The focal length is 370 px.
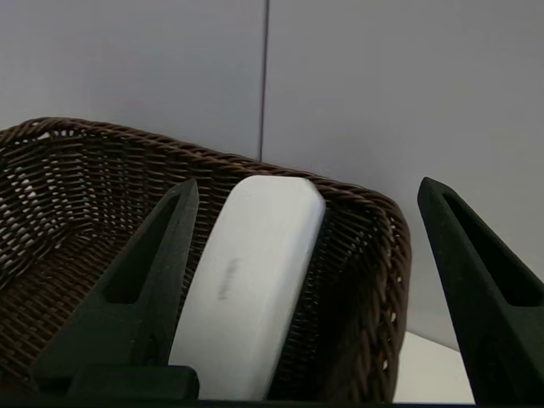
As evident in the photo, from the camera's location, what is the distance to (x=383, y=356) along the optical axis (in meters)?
0.175

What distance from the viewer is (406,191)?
24.2 centimetres

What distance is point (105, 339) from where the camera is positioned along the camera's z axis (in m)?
0.069

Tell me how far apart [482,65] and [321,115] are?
9.4 centimetres

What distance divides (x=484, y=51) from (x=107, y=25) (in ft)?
0.858

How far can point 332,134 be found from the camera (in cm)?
24.5

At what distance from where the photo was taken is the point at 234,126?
0.279 metres

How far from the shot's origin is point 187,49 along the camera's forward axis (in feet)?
0.863

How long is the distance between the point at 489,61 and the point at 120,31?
253mm

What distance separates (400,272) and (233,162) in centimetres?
14.0

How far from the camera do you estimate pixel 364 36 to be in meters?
0.205

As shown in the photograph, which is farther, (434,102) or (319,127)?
(319,127)

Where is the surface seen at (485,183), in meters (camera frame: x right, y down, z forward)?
(0.127, -0.012, 0.217)

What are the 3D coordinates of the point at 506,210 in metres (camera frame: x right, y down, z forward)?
(0.142, 0.004, 0.220)

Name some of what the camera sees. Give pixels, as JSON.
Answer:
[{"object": "flat white box", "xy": [249, 272]}]

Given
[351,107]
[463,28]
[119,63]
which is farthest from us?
[119,63]

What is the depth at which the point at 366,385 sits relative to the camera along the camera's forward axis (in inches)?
6.53

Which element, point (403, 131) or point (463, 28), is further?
point (403, 131)
